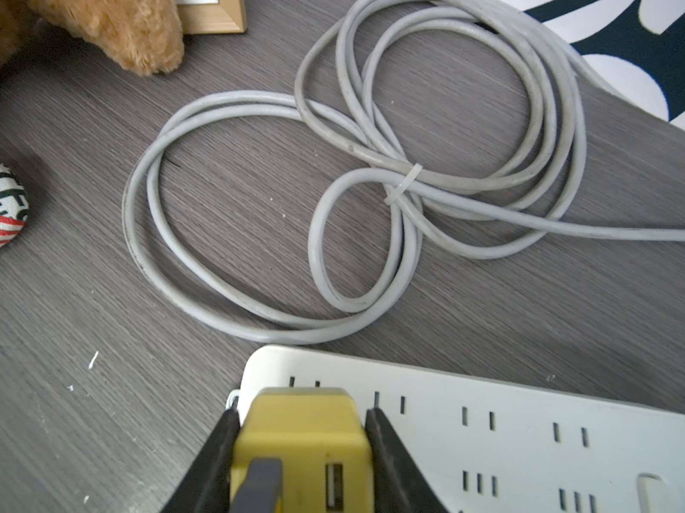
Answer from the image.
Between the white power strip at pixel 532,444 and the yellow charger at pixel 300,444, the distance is 13 cm.
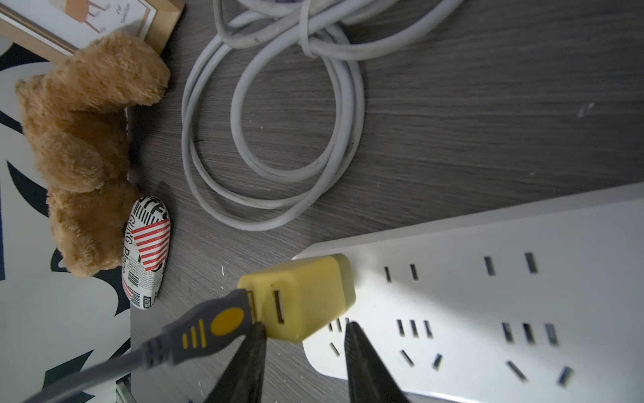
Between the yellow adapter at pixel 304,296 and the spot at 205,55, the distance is 21 cm.
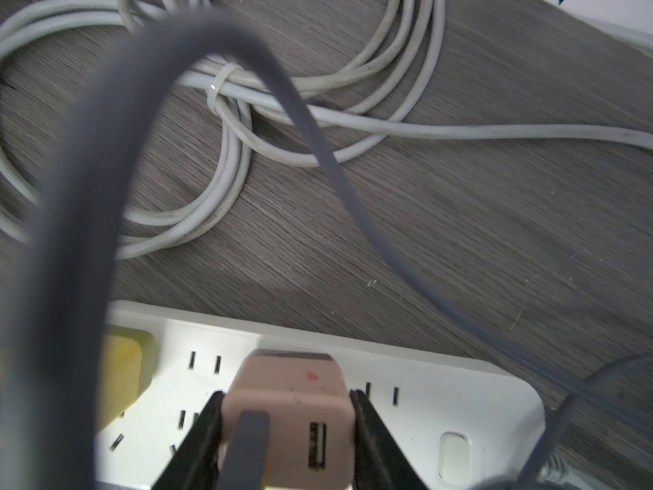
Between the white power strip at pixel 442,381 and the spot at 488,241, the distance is 8 cm.
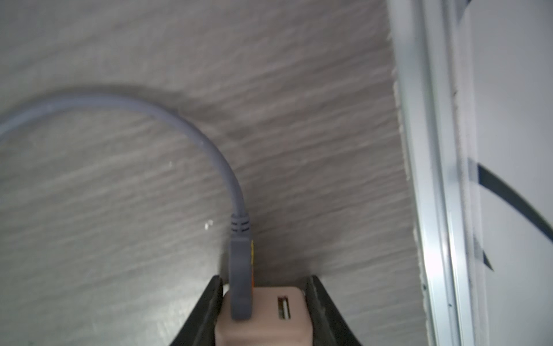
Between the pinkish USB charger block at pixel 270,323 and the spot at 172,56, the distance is 10 cm.
